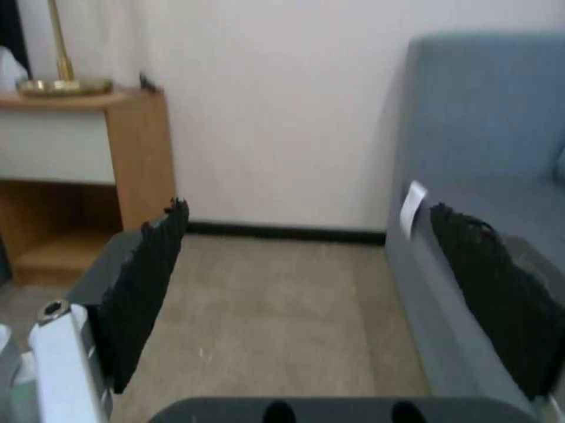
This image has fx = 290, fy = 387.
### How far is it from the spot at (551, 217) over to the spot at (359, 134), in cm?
56.3 cm.

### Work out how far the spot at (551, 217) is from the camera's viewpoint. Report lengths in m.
0.568 m.

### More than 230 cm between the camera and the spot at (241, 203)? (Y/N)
N.

